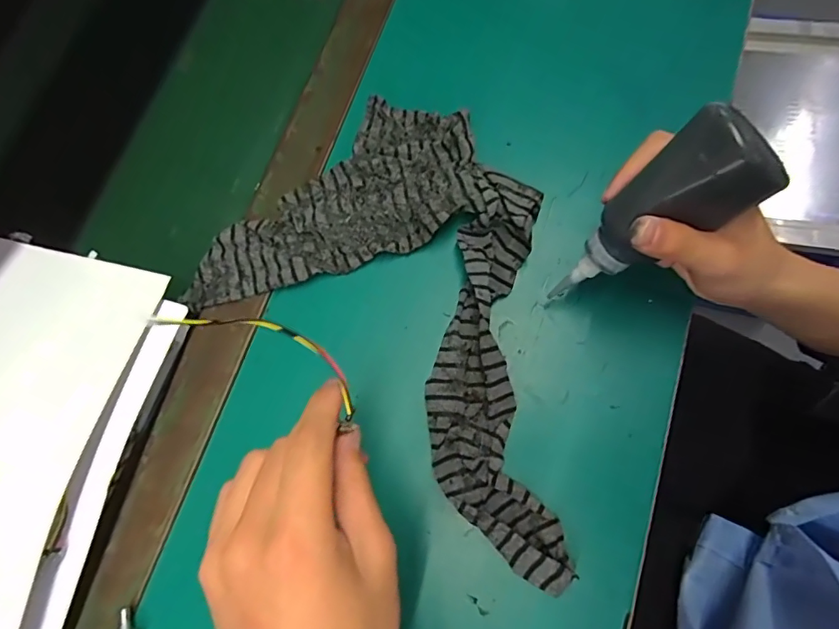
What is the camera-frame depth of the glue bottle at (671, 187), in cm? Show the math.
Edge pixels: (548, 298), (779, 156)
Physical span across the view ≈ 16.1 cm
Span in pixels = sqrt((779 - 548)^2 + (298 - 156)^2) = 271 px
Focal length ≈ 490 px
Distance from the camera = focal length * physical span / span in pixels = 490 * 16.1 / 271 = 29.1 cm
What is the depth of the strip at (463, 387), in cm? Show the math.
Edge pixels: (195, 271), (575, 578)
Physical span across the view ≈ 36.1 cm
Span in pixels = sqrt((575 - 195)^2 + (578 - 271)^2) = 489 px
Distance from the camera = focal length * physical span / span in pixels = 490 * 36.1 / 489 = 36.2 cm
